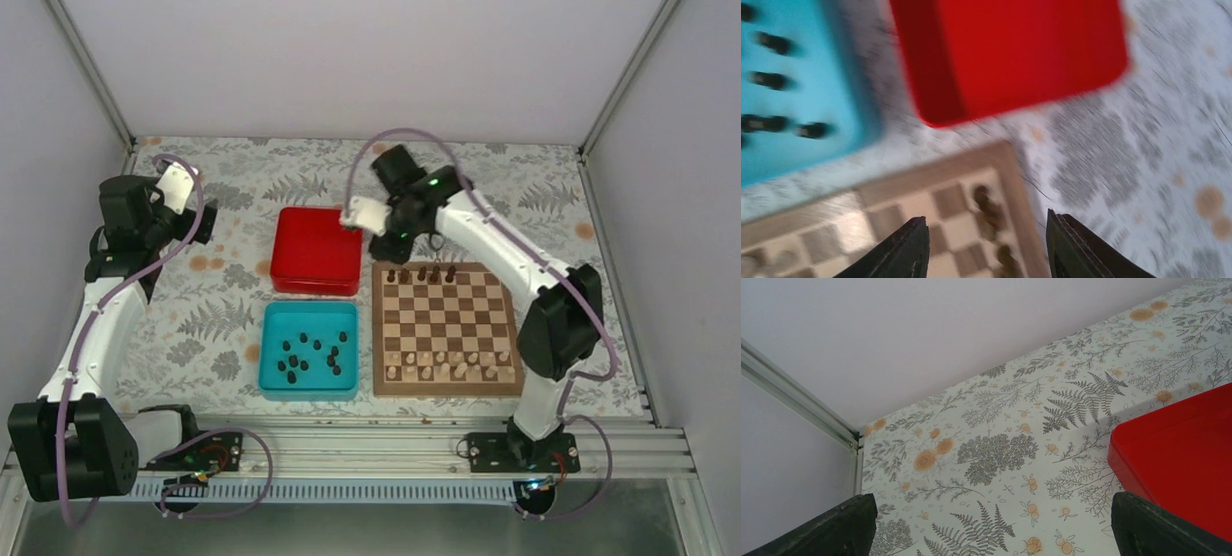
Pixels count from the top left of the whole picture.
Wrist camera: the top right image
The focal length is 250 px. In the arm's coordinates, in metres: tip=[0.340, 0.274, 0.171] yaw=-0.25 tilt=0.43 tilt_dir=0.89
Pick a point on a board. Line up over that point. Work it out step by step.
Board: at (885, 191)
Spot straight below the gripper: (966, 170)
Gap right in the image ≈ -0.072 m
Gap up in the image ≈ -0.016 m
Image right, in the arm's axes = (cos(yaw), sin(yaw)) = (cos(-0.25), sin(-0.25)) = (0.969, -0.247)
Image up, in the arm's axes = (-sin(yaw), cos(yaw)) = (0.247, 0.969)
Move = gap right × image right + gap up × image up = -0.072 × (0.969, -0.247) + (-0.016) × (0.247, 0.969) = (-0.074, 0.002) m
Target = tip + move = (0.340, 0.274) + (-0.074, 0.002) = (0.266, 0.276) m
Distance to move = √((-0.074)² + 0.002²) = 0.074 m
Lined up before moving (within 0.02 m)? 0.074 ≥ 0.02, so no
